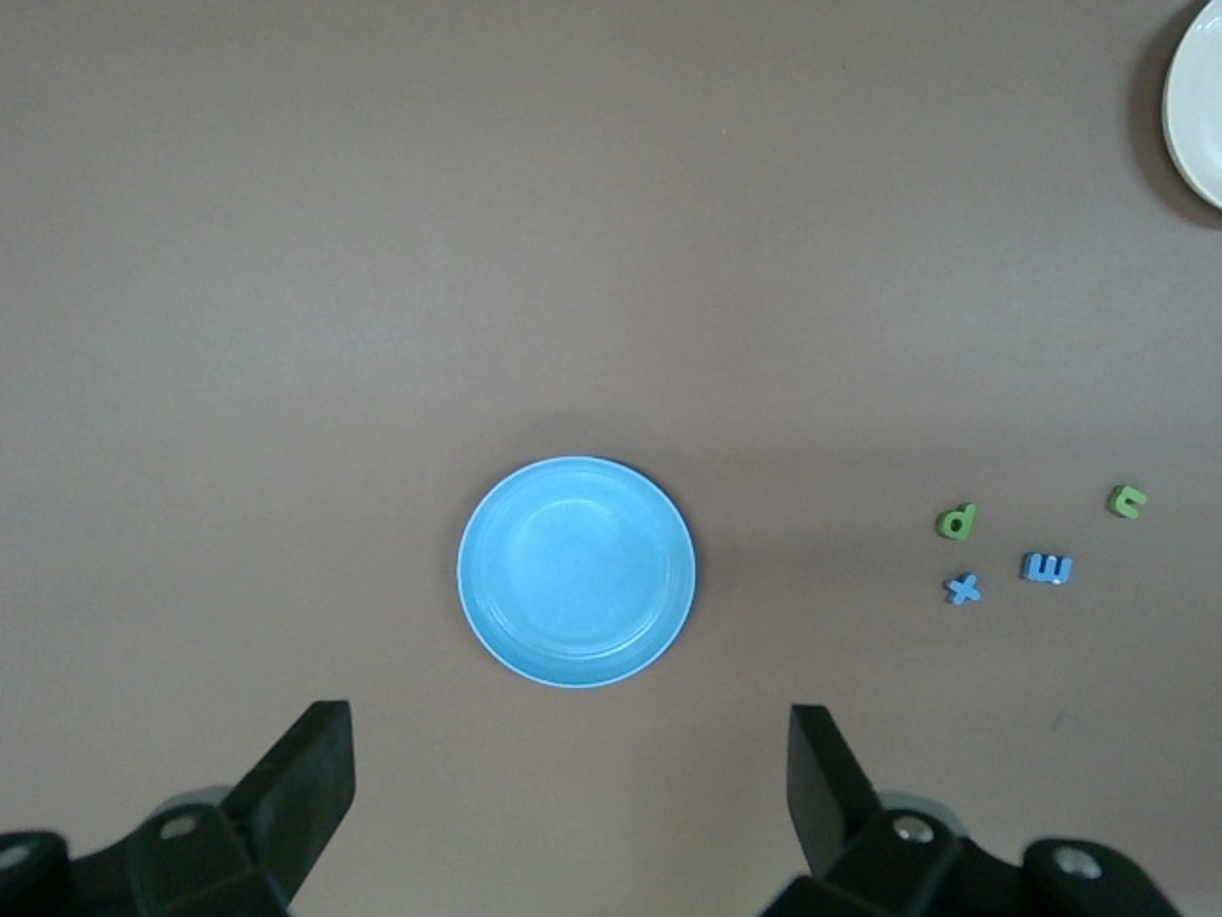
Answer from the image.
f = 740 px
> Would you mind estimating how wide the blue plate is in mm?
199
